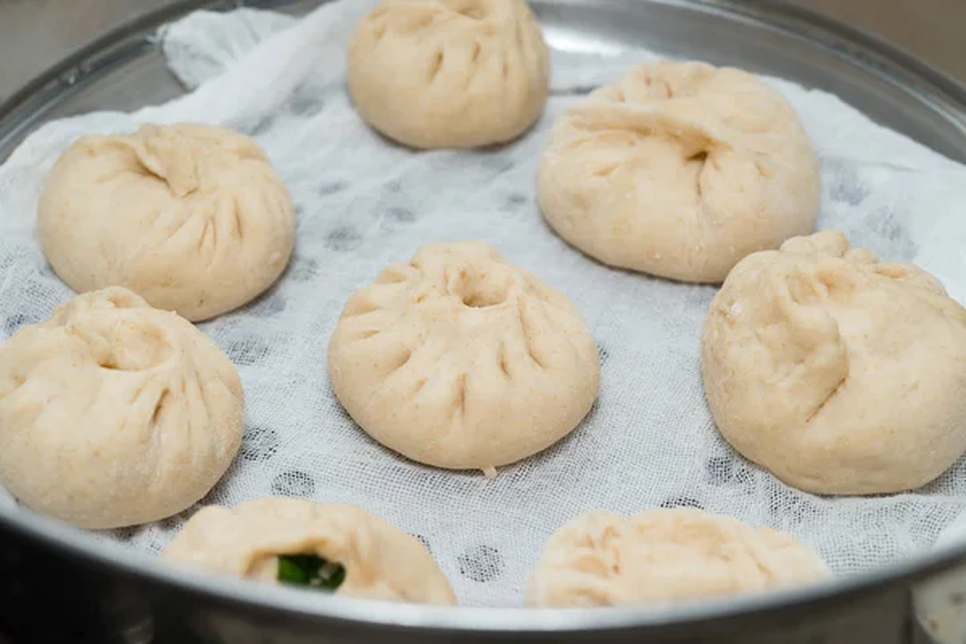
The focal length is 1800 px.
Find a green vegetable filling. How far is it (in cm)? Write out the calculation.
Position in the image: (311, 572)
Edge pixels: (279, 565), (345, 578)
Size in the image = √((345 - 279)² + (578 - 565)²) = 67 px
Actual size ≈ 1.7 cm
Depth = focal length · actual size / size in the image = 1800 · 1.7 / 67 = 45.7 cm
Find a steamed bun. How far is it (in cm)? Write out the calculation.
Position in the image: (665, 561)
Edge pixels: (536, 567), (813, 554)
Size in the image = √((813 - 536)² + (567 - 554)²) = 277 px
Actual size ≈ 7.2 cm
Depth = focal length · actual size / size in the image = 1800 · 7.2 / 277 = 46.8 cm
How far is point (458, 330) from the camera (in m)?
0.533
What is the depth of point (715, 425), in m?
0.550
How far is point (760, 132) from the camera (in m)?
0.604
